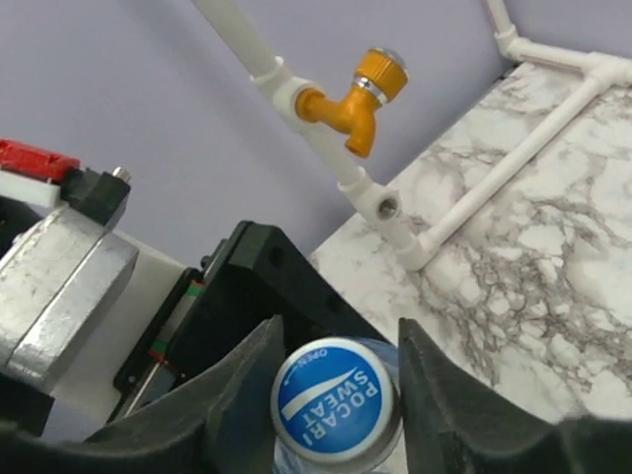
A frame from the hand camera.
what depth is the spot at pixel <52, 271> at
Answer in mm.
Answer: 139 mm
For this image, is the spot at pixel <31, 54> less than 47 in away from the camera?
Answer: Yes
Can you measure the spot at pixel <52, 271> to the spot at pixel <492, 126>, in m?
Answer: 0.715 m
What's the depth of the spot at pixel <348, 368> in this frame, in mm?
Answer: 120 mm
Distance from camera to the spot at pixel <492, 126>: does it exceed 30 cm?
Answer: Yes
